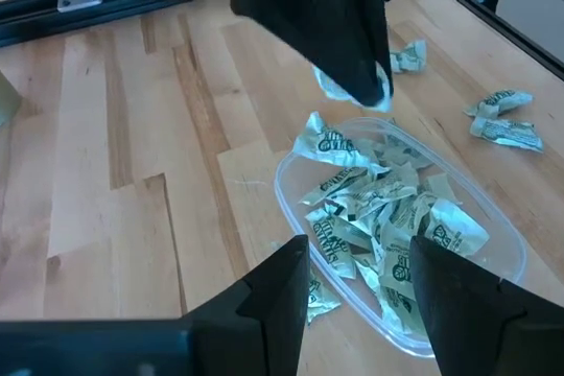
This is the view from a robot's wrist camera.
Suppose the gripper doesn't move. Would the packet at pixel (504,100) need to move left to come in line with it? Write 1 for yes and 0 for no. 1
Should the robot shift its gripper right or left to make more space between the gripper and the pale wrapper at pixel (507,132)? left
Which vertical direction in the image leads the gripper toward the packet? up
